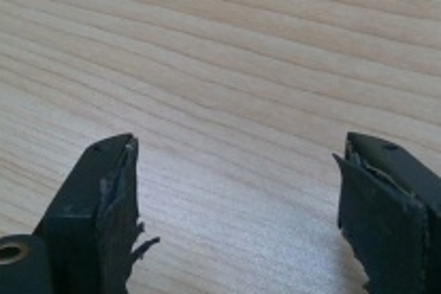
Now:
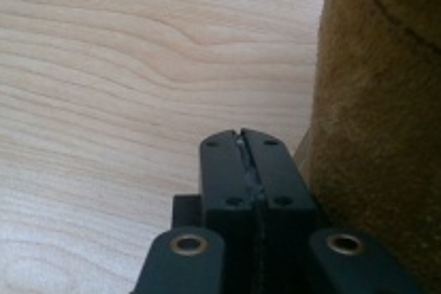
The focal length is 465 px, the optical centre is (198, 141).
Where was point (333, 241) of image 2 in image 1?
on the gripper
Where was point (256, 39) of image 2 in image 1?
out of view
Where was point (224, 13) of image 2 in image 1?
out of view
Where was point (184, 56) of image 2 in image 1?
out of view
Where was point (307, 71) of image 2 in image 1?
out of view
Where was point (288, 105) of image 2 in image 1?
out of view
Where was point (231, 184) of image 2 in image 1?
on the gripper
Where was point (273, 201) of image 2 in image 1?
on the gripper
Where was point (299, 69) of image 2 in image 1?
out of view
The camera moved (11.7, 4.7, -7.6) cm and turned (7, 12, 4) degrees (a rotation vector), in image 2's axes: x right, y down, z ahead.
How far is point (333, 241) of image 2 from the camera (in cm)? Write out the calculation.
Same point in image 1: it moves with the camera, so can't triangulate
Estimated depth ≈ 7.2 cm
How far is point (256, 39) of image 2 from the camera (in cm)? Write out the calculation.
Same point in image 1: out of view, so can't triangulate
Estimated depth ≈ 21.1 cm
